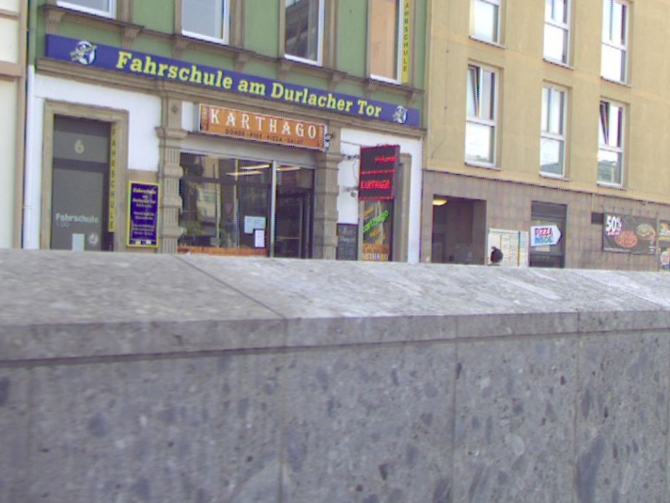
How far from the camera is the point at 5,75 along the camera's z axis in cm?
1319

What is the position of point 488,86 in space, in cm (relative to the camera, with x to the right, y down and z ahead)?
(371, -388, 2358)

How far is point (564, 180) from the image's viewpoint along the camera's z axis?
23824 mm

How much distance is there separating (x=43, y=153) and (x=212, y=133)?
3388 mm

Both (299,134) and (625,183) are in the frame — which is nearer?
(299,134)

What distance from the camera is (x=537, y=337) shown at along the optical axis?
268 centimetres

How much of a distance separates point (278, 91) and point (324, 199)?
90.4 inches

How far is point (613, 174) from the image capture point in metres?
25.8

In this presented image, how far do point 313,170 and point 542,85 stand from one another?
757 centimetres

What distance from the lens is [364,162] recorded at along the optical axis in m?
18.2

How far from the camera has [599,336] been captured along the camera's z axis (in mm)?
2954

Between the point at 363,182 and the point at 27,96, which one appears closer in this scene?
the point at 27,96

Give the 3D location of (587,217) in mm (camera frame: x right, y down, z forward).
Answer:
(6461, -822, 24844)

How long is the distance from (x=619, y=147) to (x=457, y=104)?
7.35 m

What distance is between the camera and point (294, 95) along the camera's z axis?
56.3 ft

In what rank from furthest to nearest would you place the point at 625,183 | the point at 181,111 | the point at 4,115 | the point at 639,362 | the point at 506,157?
1. the point at 625,183
2. the point at 506,157
3. the point at 181,111
4. the point at 4,115
5. the point at 639,362

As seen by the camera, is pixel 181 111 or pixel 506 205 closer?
pixel 181 111

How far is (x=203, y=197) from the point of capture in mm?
22777

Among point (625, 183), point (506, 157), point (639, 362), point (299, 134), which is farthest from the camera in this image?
point (625, 183)

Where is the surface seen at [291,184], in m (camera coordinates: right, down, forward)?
(-0.85, -1.22, 17.81)

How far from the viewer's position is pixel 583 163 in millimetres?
24406

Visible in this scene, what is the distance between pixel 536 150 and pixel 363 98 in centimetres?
607

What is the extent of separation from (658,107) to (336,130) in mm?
12949
